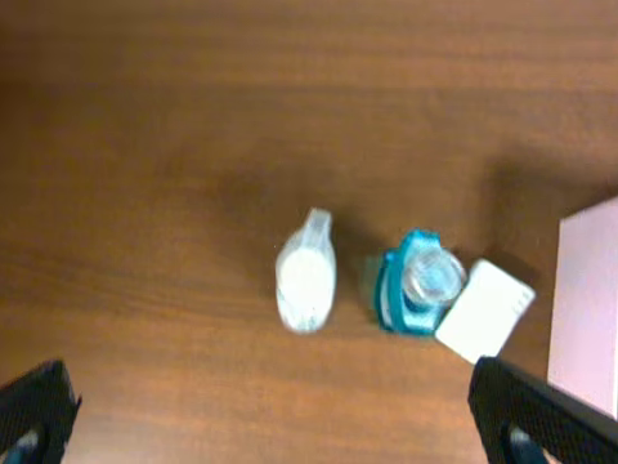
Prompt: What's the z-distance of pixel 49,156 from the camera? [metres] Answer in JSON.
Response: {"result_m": 0.470}

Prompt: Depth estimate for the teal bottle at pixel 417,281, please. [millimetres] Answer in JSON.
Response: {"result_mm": 262}

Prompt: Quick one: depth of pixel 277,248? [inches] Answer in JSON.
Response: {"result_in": 17.4}

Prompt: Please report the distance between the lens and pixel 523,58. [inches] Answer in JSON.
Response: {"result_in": 18.8}

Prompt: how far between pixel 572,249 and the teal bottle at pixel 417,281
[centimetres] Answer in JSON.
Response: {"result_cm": 23.2}

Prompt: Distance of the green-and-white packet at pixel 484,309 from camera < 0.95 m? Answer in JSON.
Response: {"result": true}

